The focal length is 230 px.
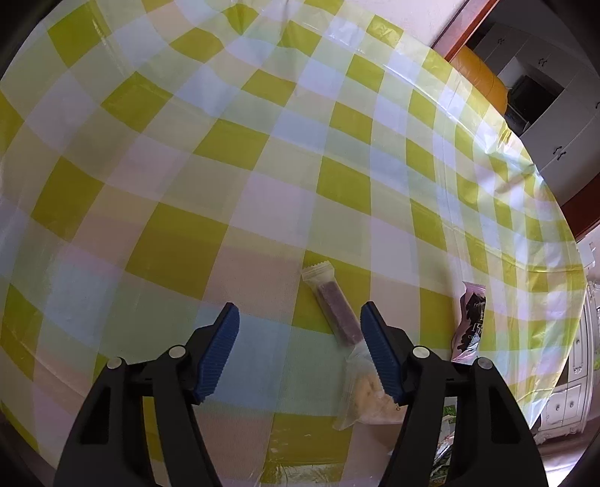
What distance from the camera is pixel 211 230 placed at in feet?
0.485

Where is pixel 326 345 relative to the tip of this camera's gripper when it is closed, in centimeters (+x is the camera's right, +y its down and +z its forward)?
(1.7, 2.8, 0.9)

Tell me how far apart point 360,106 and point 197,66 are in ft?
0.709

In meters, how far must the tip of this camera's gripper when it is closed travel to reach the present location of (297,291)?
0.021

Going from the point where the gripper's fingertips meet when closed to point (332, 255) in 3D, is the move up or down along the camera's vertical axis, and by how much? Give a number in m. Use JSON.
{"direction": "up", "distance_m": 0.030}

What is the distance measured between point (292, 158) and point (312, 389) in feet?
0.618

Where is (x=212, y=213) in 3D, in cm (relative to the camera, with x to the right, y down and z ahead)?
(-6.2, -2.5, 15.3)

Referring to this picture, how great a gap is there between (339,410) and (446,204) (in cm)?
28.5

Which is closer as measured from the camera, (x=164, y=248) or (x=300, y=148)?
(x=164, y=248)

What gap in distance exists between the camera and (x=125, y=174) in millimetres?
136

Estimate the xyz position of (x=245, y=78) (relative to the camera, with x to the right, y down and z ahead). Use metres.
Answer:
(-0.066, -0.204, 0.215)

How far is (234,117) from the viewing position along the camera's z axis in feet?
0.650

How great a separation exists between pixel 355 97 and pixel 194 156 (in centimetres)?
23.3

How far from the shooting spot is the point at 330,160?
220 mm

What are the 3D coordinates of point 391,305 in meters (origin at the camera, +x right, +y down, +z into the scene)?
(0.072, 0.045, 0.171)

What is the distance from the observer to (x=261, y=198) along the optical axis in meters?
0.172

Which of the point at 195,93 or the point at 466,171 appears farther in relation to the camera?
the point at 466,171

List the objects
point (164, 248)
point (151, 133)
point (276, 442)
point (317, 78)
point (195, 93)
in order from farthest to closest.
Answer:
point (317, 78)
point (195, 93)
point (151, 133)
point (164, 248)
point (276, 442)

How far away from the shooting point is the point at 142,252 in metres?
0.124

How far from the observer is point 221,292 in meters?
0.133

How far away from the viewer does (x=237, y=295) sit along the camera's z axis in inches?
5.36

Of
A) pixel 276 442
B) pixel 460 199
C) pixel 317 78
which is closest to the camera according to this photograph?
pixel 276 442

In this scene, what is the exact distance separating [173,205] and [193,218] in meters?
0.019

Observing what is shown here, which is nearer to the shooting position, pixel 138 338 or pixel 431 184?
pixel 138 338

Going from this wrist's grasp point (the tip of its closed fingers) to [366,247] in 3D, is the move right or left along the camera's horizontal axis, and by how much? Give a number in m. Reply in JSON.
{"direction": "right", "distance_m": 0.055}

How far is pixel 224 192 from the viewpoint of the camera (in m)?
0.164

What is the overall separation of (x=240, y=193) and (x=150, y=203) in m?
0.070
